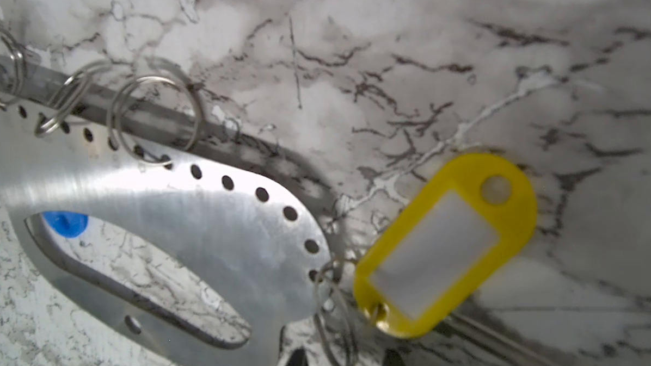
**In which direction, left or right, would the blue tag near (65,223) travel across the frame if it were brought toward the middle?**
Right

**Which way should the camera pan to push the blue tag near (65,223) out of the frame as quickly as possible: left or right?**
Right

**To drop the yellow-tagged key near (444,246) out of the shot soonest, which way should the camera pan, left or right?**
Left

